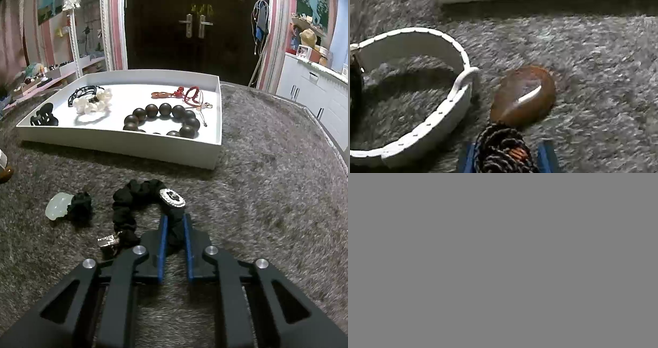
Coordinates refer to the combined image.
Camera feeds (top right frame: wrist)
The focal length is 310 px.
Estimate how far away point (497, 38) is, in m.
0.17
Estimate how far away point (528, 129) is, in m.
0.14
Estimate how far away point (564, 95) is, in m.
0.15
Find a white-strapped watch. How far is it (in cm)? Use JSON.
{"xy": [385, 97], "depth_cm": 14.7}
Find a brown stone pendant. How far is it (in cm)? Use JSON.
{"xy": [523, 94], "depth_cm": 13.8}
